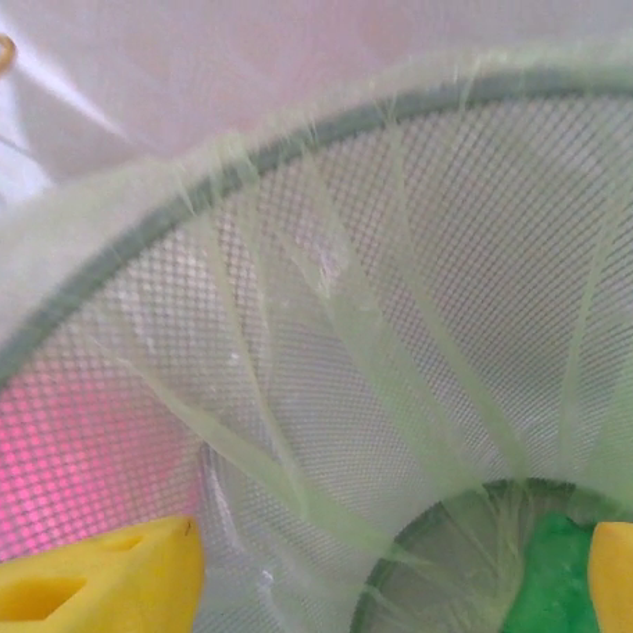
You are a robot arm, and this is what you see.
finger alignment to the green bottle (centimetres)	right 9, then down 21
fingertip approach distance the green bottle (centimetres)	14
